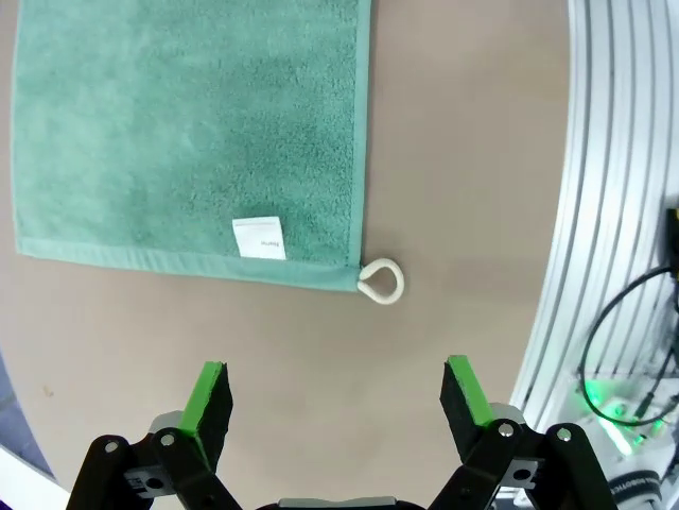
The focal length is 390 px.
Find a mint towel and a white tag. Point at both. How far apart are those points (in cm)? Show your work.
Mint towel: at (173, 119), depth ~ 24.0 cm
White tag: at (258, 234), depth ~ 25.4 cm
Offset in the image plane ~ 10.1 cm
Depth offset = 25.4 - 24.0 = 1.4 cm
Distance = sqrt(offset in the image plane**2 + depth offset**2) = sqrt(10.1**2 + 1.4**2) = 10.2 cm
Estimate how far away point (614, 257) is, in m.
0.347
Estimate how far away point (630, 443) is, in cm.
32.3
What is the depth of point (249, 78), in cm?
22.5
